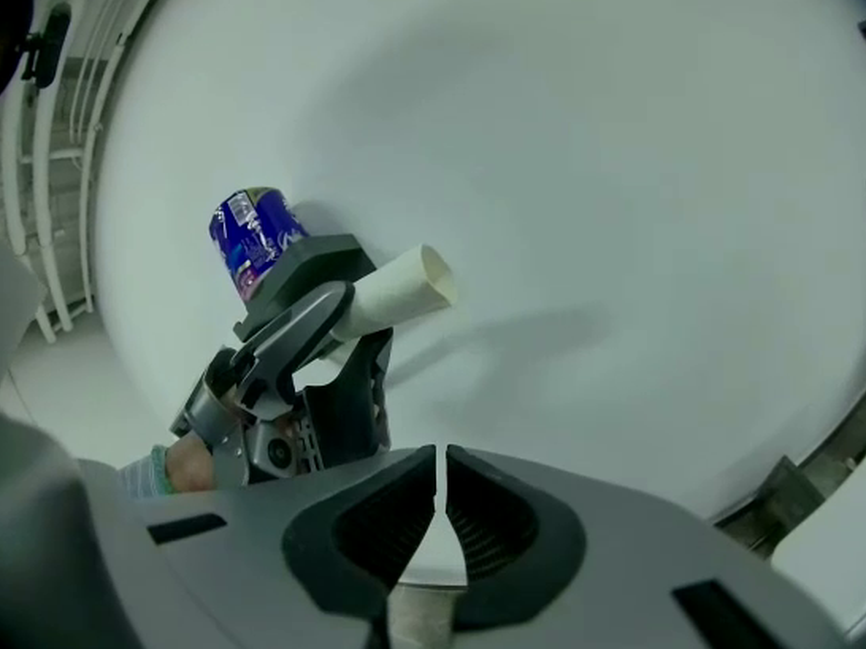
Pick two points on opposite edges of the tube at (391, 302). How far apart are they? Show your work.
Actual size ≈ 3.5 cm
Endpoints: (379, 268), (399, 325)
Apparent size = sqrt((399 - 379)^2 + (325 - 268)^2) = 60 px
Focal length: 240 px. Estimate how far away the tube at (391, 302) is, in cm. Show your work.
Distance = focal length * actual size / apparent size = 240 * 3.5 / 60 = 14.0 cm
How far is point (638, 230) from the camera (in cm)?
19.1
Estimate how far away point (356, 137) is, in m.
0.217
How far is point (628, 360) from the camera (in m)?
0.240
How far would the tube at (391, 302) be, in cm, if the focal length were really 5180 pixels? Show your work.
Distance = focal length * actual size / apparent size = 5180 * 3.5 / 60 = 302.2 cm
